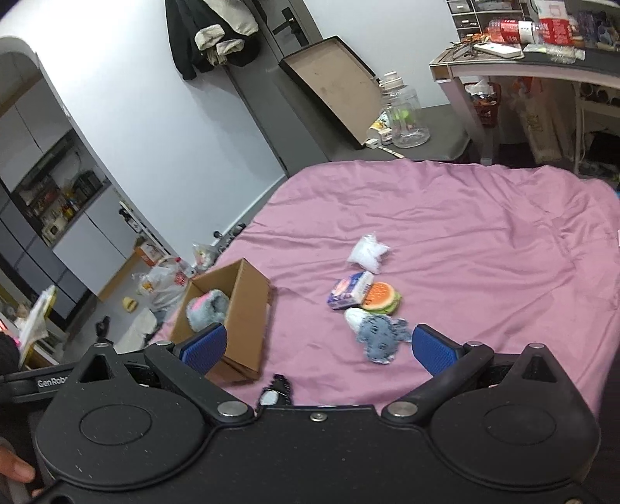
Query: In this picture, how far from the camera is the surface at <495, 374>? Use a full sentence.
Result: The estimated depth of the surface at <495, 374> from the camera is 7.5cm.
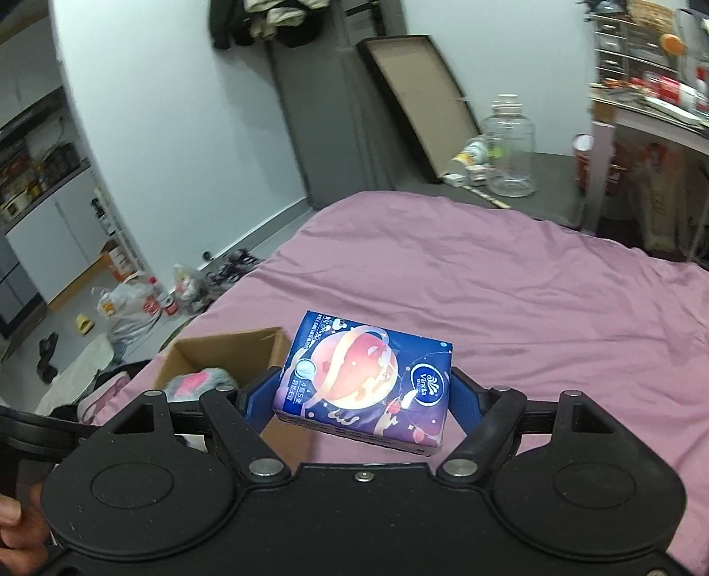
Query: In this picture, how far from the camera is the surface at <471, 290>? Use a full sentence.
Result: The estimated depth of the surface at <471, 290> from the camera is 41.8cm.
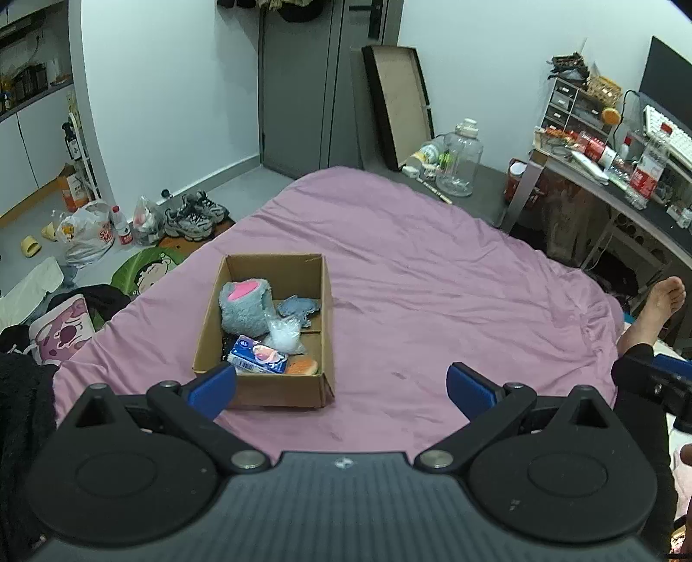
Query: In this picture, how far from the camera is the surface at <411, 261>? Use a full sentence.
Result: The estimated depth of the surface at <411, 261> from the camera is 59.3cm.
